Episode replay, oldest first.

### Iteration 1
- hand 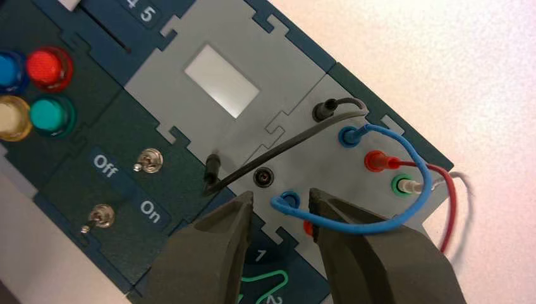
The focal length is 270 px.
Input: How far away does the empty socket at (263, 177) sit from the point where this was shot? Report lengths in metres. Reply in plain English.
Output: The photo places the empty socket at (263, 177) at a depth of 0.177 m.

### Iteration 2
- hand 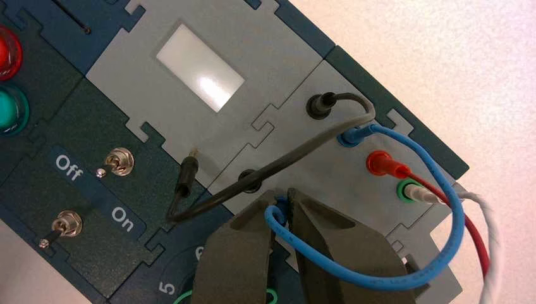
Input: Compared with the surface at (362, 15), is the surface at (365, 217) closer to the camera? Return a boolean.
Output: true
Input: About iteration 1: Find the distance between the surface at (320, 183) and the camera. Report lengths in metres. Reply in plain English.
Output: The estimated depth of the surface at (320, 183) from the camera is 0.176 m.
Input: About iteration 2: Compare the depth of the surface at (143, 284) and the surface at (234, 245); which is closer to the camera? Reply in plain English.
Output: Of the surface at (143, 284) and the surface at (234, 245), the lower depth value goes to the surface at (234, 245).
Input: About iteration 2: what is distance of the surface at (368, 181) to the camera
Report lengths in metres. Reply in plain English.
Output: The photo places the surface at (368, 181) at a depth of 0.150 m.
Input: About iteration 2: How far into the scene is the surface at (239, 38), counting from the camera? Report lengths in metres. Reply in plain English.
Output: Along the camera's viewing axis, the surface at (239, 38) is 0.151 m out.
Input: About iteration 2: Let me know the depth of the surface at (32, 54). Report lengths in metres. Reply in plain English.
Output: The camera's distance to the surface at (32, 54) comes out to 0.161 m.
